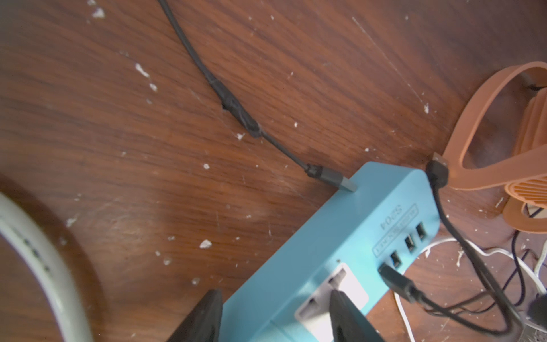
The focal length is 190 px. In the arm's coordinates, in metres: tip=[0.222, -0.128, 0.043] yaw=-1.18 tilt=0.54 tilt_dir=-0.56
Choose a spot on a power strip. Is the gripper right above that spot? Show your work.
Power strip: at (373, 227)
Where the gripper would land: (273, 286)
Error right in the image ≈ 0.050 m
Error up in the image ≈ 0.025 m
Image right, in the arm's axes = (cos(yaw), sin(yaw)) = (cos(-1.18), sin(-1.18)) = (0.381, -0.925)
Image up, in the arm's axes = (-sin(yaw), cos(yaw)) = (0.925, 0.381)
Move = error right × image right + error up × image up = 0.050 × (0.381, -0.925) + 0.025 × (0.925, 0.381) = (0.042, -0.037) m
New position = tip + move = (0.222, -0.128) + (0.042, -0.037) = (0.264, -0.165) m
Distance to move = √(0.042² + (-0.037)²) = 0.056 m
Lined up (within 0.02 m)? 0.056 ≥ 0.02, so no
